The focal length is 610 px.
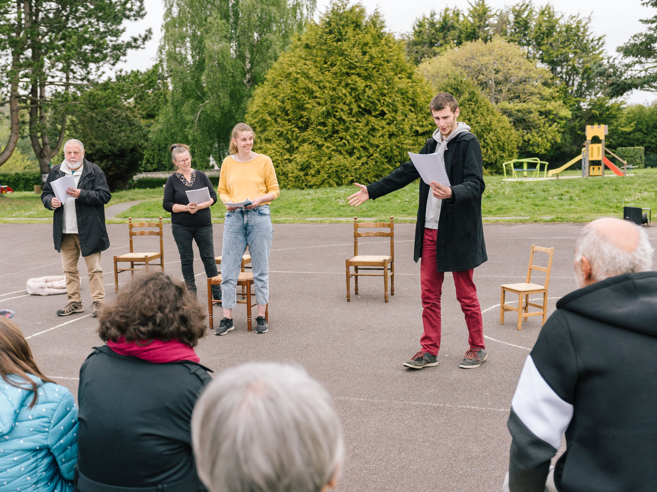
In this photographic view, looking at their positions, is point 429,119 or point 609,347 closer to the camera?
point 609,347

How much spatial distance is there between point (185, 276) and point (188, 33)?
2514cm

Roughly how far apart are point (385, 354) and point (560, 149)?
166 ft

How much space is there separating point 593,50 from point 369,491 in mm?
56687

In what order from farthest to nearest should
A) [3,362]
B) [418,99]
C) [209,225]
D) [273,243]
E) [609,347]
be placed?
[418,99], [273,243], [209,225], [3,362], [609,347]

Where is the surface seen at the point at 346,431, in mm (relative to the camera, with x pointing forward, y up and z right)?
(4199, -1274, 121)

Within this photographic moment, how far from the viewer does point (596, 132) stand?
2844 cm

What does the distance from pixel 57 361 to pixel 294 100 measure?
2121 cm

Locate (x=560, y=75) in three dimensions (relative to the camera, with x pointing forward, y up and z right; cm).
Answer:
(5356, 1468, 1987)

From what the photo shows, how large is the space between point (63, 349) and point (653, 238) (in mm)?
11694

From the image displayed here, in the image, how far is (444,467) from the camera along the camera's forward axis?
366cm

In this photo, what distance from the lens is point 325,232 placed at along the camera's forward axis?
621 inches

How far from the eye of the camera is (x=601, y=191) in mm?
20686

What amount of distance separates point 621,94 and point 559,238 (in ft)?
53.3

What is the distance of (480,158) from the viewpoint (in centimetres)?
521

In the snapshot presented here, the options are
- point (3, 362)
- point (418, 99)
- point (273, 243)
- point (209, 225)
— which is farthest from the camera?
point (418, 99)

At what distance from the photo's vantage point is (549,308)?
770 centimetres

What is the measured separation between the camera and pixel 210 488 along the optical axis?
1.30m

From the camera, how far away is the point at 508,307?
22.5ft

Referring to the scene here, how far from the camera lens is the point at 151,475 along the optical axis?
6.80ft

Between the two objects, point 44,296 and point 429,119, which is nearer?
point 44,296

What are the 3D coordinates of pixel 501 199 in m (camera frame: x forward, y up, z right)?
(20.06, 1.49, 5.56)

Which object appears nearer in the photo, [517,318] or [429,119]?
[517,318]
